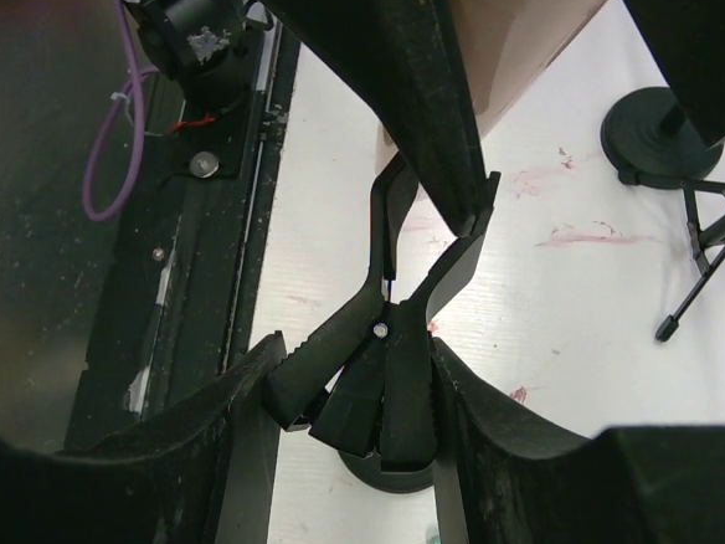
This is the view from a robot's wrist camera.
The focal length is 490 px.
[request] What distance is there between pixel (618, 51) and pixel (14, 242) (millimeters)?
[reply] 651 mm.
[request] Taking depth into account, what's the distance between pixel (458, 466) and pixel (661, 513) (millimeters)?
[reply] 59 mm.
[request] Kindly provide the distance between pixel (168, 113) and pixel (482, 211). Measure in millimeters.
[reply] 532 mm.
